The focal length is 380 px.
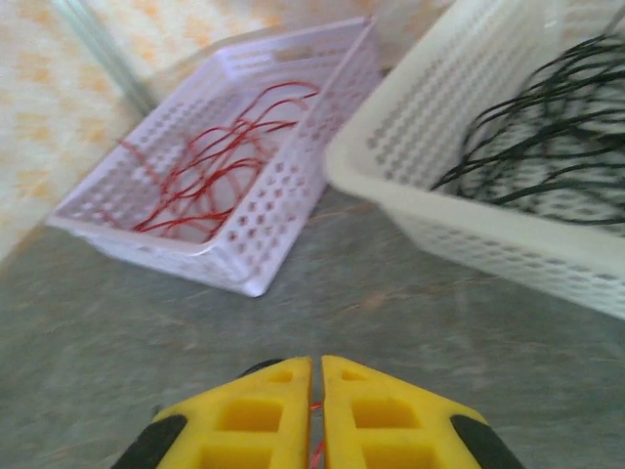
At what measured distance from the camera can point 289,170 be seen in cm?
32.4

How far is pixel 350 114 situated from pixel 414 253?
18.0cm

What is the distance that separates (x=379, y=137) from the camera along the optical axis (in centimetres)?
26.2

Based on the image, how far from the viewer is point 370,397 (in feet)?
0.232

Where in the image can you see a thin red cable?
(316, 457)

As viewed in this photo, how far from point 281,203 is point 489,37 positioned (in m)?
0.232

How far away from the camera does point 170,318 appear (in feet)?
1.142

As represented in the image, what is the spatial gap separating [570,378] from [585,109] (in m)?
0.225

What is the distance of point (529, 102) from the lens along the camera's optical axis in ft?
1.087

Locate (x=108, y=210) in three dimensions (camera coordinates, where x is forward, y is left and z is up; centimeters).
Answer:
(43.8, 24.0, 2.4)

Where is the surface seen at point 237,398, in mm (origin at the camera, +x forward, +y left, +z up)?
(71, 15, -31)

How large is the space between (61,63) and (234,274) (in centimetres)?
60.8

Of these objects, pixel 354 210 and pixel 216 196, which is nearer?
pixel 354 210

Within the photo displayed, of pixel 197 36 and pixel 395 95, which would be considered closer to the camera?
pixel 395 95

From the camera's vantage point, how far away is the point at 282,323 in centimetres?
29.8

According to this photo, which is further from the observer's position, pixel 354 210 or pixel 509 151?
pixel 354 210

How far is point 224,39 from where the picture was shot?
1.956ft

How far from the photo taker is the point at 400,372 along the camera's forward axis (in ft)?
0.789
